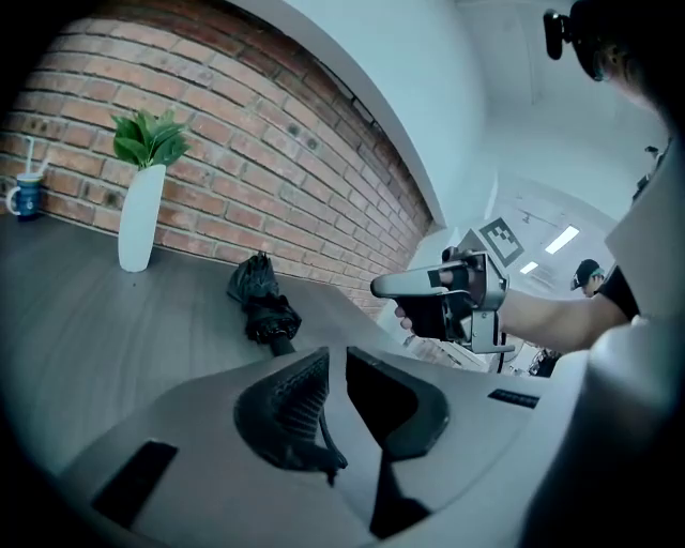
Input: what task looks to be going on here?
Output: Handling a folded black umbrella with the gripper
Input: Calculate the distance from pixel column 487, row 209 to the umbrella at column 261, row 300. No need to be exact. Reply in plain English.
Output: approx 147 cm
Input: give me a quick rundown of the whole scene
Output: A gripper is over a dark grey table against a brick wall, with a folded black umbrella at its jaws. A white vase with green leaves and a blue mug stand near the wall. On the right, someone is holding another gripper-like device, with another person in a cap in the background.
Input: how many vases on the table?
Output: One
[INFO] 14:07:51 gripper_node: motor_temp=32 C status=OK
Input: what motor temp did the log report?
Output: 32 C
